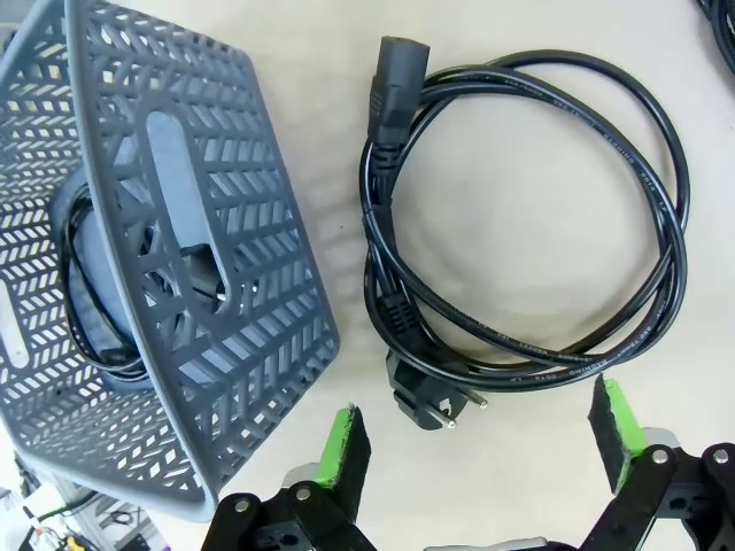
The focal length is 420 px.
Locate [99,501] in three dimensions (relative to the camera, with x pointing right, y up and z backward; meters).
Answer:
(-1.112, -0.910, -1.295)

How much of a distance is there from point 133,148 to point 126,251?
1.54 inches

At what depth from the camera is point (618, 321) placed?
0.161 m

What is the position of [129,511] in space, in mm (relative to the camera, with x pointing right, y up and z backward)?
(-1064, -1026, -1439)

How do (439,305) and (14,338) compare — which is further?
(14,338)

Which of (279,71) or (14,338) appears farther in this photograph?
(14,338)

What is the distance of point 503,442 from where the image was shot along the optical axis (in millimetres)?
210

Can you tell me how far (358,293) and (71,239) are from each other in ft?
0.884

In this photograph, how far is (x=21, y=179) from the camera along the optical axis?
245 millimetres

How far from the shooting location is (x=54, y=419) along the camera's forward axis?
288 millimetres

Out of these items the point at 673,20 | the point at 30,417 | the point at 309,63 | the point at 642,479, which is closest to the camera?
the point at 642,479

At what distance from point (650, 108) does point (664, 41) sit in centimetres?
3.8

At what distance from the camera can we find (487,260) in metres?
0.192

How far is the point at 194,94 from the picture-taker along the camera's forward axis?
0.160m

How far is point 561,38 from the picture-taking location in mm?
153

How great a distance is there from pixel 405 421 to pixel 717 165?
21.5 centimetres

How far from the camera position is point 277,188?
20.8 cm
